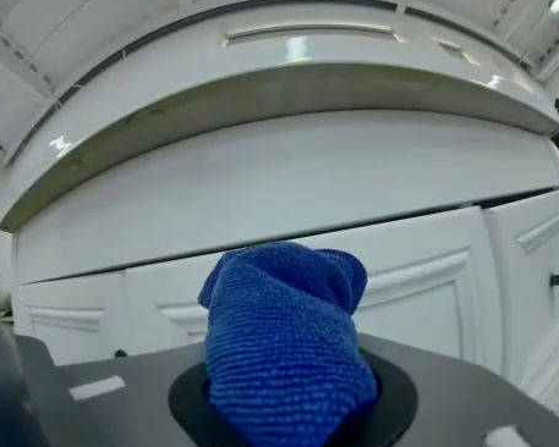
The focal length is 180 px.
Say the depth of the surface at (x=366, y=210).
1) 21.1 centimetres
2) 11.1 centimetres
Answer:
2
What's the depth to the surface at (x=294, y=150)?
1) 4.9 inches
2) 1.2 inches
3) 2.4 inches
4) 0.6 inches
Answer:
1
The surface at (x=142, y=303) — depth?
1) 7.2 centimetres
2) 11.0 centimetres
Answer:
2
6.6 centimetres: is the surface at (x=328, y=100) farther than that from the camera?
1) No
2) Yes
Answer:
2
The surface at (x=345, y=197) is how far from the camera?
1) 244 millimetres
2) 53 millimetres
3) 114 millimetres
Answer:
3
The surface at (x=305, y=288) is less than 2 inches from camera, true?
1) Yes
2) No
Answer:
2
